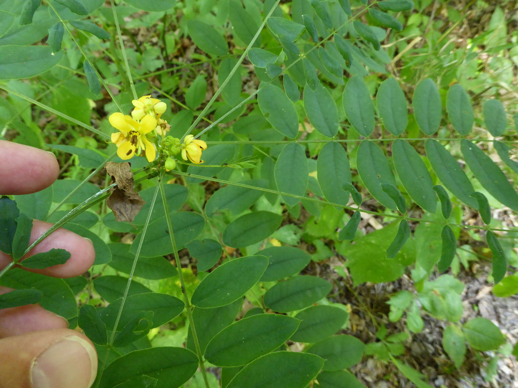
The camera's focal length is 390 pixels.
Query: Quick one: depth of the yellow flower at pixel x=132, y=135 (metres)? Number only.
Result: 0.129
Query: I'm curious how wide the dried brown leaf at pixel x=123, y=192 is. In metres, please. Number only.
Result: 0.011
Query: Longest visible extent of the green leaflet at pixel x=250, y=339 (metres)? Number only.
Result: 0.032
Query: What width must the gripper clear to close on the yellow flower at pixel x=132, y=135 (metres)? Number only.
Result: 0.016
